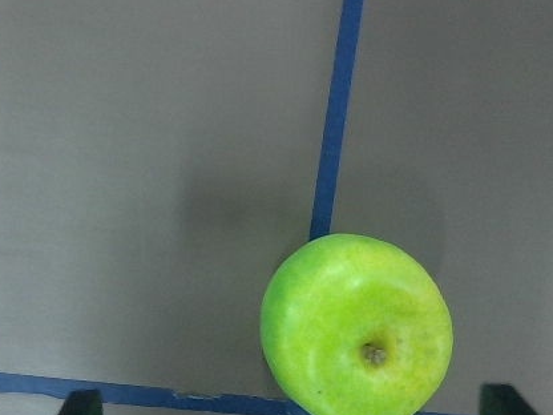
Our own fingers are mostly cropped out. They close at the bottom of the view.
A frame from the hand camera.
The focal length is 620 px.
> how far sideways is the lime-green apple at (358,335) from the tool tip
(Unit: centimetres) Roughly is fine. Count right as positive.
+3
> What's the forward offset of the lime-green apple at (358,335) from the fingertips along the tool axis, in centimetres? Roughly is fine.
8
